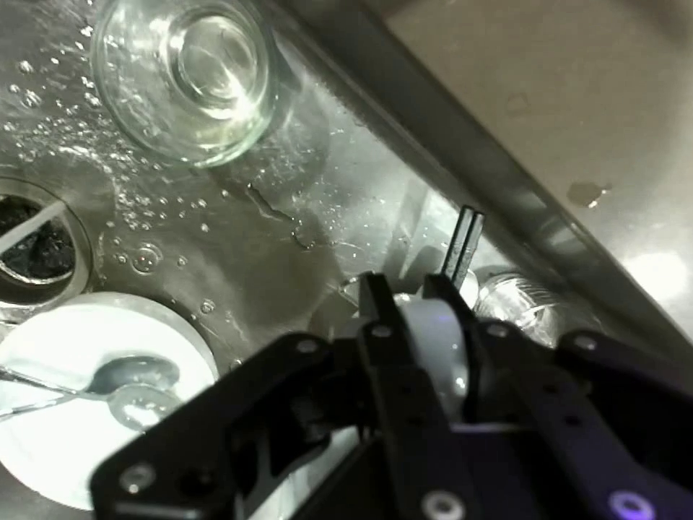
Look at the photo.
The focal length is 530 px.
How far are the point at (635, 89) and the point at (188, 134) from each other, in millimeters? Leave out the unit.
209
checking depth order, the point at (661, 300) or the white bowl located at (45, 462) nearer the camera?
point at (661, 300)
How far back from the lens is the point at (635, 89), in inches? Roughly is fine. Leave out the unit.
8
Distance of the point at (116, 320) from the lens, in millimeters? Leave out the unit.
353
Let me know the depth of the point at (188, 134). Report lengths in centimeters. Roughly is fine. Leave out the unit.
28
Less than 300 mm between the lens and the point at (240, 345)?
no
